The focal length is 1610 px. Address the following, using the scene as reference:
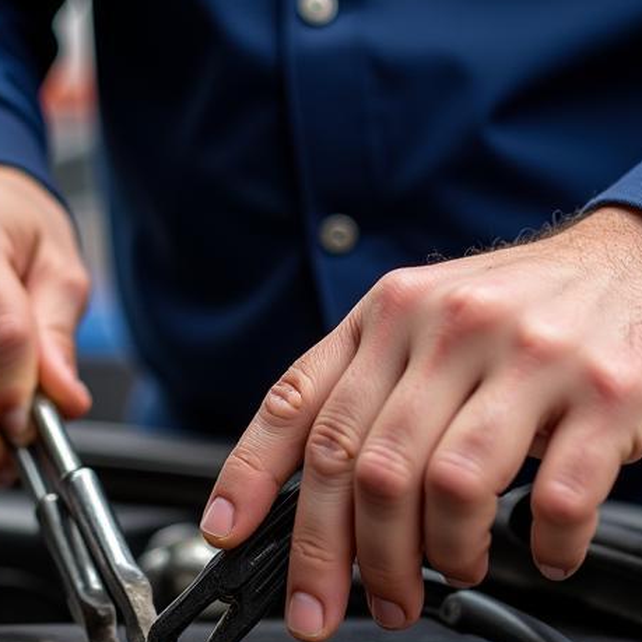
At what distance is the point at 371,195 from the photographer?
3.23 feet

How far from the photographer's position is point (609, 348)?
1.88 feet

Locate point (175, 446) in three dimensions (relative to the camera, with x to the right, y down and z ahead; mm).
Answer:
(-90, 78, 998)

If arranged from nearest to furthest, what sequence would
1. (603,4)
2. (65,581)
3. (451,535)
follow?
(451,535) → (65,581) → (603,4)

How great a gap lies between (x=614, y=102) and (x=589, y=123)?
0.02m

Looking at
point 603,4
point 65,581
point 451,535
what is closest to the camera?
point 451,535

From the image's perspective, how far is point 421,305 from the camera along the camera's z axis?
579mm

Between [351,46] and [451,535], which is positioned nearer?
[451,535]

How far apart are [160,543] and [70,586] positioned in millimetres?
146

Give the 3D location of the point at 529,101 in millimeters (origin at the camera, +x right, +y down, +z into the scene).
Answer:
(122, -129, 950)

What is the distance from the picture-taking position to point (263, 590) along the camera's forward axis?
23.7 inches

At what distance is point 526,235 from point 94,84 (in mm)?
528

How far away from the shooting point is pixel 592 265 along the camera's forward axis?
0.62 meters

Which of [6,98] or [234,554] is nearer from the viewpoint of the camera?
[234,554]

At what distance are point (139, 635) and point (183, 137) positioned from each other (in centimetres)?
47

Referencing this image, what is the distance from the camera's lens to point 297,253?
1025 mm

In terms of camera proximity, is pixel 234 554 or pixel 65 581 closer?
pixel 234 554

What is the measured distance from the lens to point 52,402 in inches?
33.1

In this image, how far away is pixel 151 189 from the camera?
1.10 metres

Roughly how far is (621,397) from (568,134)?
16.2 inches

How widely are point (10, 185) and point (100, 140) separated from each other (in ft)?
0.91

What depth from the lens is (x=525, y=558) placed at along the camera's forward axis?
770 millimetres

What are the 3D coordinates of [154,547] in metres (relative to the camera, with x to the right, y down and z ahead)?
(-0.09, 0.12, 0.84)
